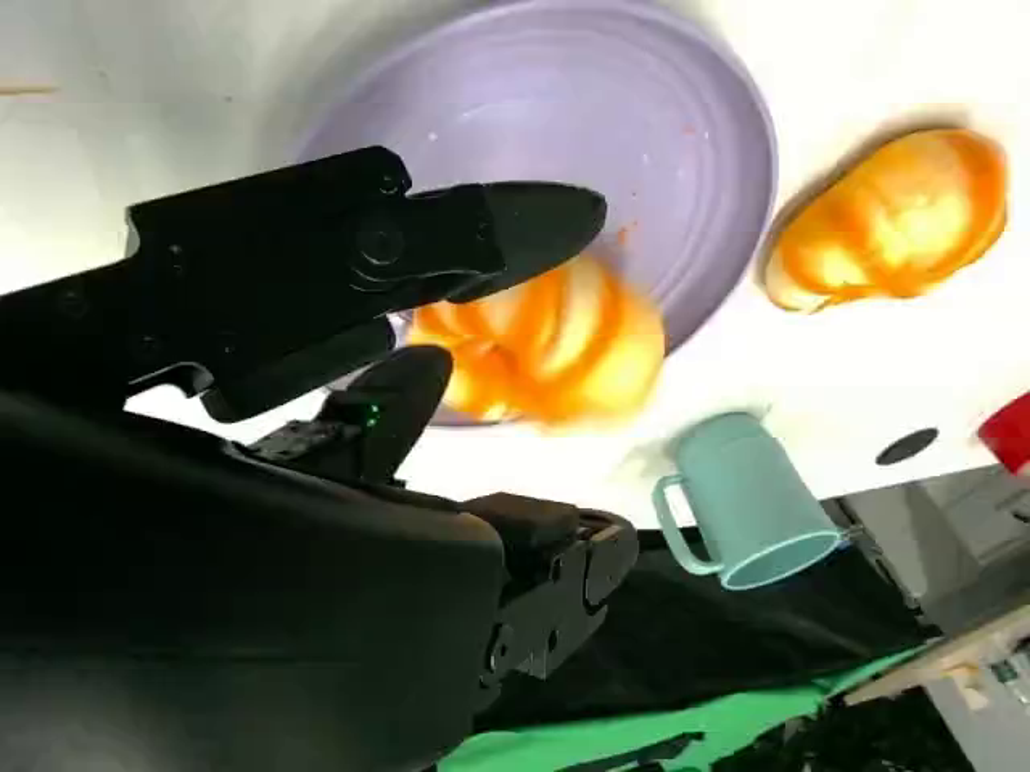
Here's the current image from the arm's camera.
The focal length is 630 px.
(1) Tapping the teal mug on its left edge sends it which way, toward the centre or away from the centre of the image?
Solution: Away from the centre.
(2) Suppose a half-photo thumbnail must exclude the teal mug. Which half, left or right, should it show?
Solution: Left.
